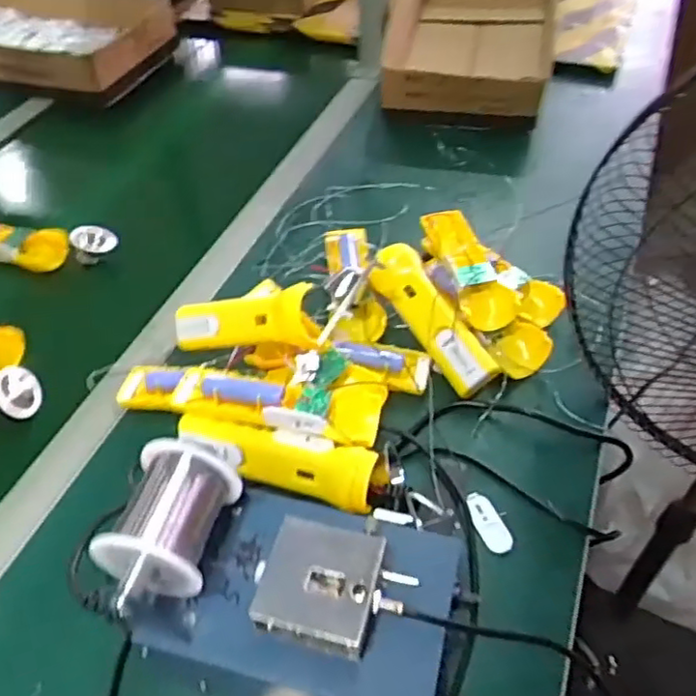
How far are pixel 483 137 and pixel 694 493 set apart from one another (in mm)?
494

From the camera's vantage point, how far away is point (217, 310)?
588 mm

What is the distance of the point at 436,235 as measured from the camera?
659mm

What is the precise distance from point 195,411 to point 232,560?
14.5 cm

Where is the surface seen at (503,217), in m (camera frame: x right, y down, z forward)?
(0.172, -0.144, 0.728)

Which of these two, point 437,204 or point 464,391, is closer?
point 464,391

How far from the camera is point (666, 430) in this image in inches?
22.02

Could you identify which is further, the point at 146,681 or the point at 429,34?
the point at 429,34

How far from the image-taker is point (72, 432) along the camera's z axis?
1.870 ft

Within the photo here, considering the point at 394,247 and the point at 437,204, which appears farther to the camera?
the point at 437,204

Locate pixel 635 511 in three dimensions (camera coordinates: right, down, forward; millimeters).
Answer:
(435, 248, 996)

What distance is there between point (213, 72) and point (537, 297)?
81.2 cm

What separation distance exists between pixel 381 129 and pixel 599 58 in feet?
1.150

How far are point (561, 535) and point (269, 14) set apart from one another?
988 millimetres

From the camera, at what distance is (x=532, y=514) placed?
499 millimetres

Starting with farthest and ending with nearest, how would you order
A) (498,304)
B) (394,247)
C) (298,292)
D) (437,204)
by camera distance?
1. (437,204)
2. (394,247)
3. (498,304)
4. (298,292)

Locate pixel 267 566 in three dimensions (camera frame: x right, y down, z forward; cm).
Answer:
(-4.8, 13.0, 39.1)

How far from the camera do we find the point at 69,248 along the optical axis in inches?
29.03

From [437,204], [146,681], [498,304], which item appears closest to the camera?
[146,681]

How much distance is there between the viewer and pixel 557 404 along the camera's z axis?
1.869ft

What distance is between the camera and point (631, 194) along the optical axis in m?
0.434

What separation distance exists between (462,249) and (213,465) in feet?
1.129

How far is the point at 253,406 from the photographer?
0.518m
